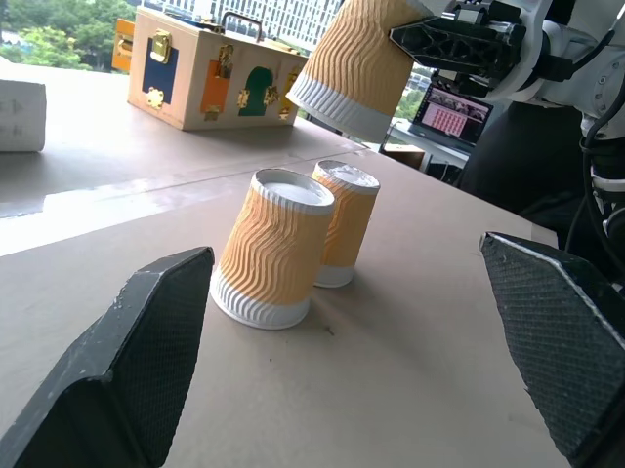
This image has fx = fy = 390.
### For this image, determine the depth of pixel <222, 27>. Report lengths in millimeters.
Roughly 538 mm from the viewpoint.

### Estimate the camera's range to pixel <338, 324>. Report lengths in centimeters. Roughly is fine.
Maybe 27 cm.

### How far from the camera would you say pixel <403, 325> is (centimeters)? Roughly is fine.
That's 30 cm.

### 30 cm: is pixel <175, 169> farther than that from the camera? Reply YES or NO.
YES

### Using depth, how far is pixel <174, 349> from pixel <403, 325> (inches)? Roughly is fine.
About 10 in.

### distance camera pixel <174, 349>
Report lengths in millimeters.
Depth: 76 mm.

